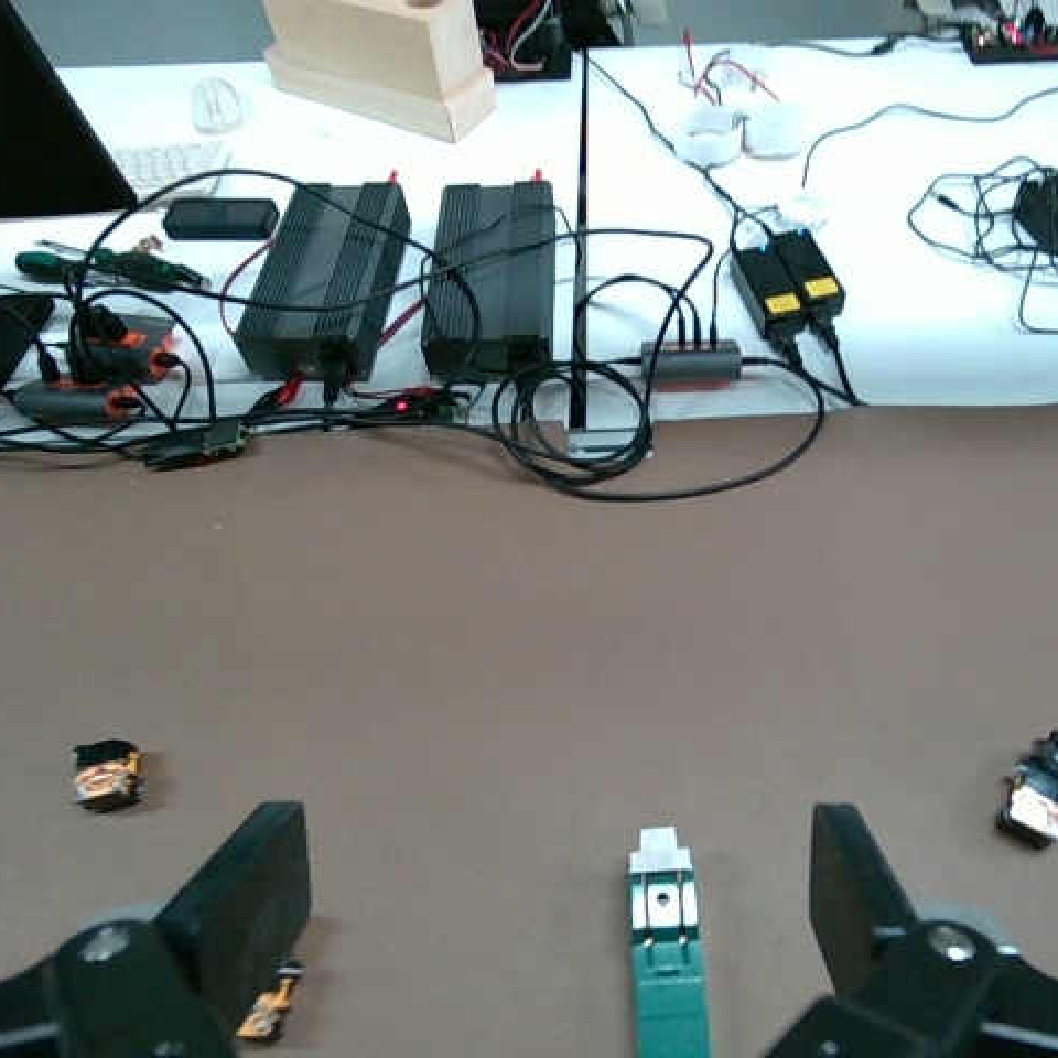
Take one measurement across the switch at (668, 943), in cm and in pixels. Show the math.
Real size ≈ 4.2 cm
Opposite edges: (632, 946), (700, 941)
Size in pixels = √((700 − 632)² + (946 − 941)²) = 68 px
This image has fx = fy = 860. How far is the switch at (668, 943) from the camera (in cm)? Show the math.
Depth = focal length × real size / size in pixels = 860 × 4.2 / 68 = 53.1 cm
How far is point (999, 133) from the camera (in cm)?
104.6
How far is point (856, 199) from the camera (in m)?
0.981
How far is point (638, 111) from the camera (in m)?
1.091
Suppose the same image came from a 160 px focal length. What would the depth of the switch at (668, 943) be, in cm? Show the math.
Depth = focal length × real size / size in pixels = 160 × 4.2 / 68 = 9.9 cm
